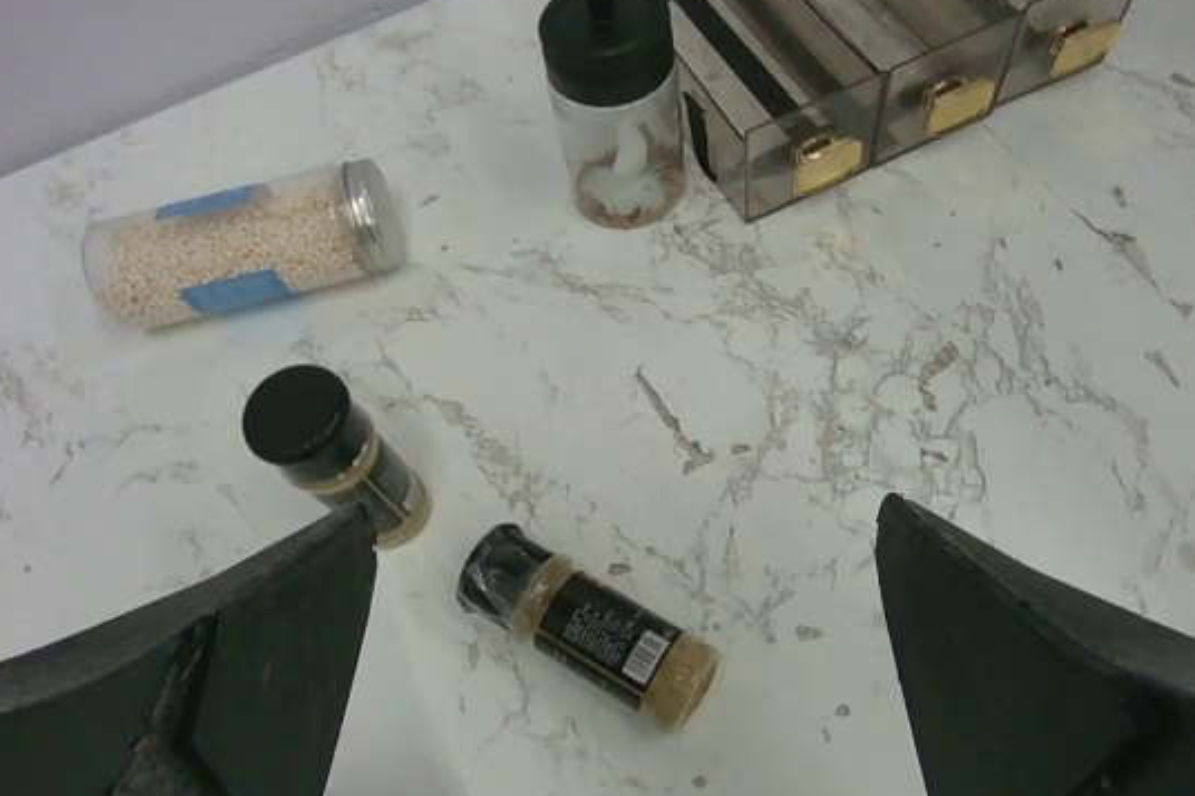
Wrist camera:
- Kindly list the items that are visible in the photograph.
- Two spice bottles with black caps, a jar of pale granules, a clear container with a black lid, smoky transparent compartments with gold-coloured fittings, and two dark gripper fingers are visible.
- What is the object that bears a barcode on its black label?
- A spice bottle lying on its side
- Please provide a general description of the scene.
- Several containers rest on a white surface with a grey and brown marble pattern, some upright and some lying on their sides. Transparent compartments with gold-coloured fittings are visible at the top right. The dark fingers of a gripper extend into view from the lower left and lower right.
- Please tell me how long the slim brown spice bottle @ (587, 629) is. Use a full sentence.
- Measured along its longest side, the slim brown spice bottle @ (587, 629) is about 107 mm.
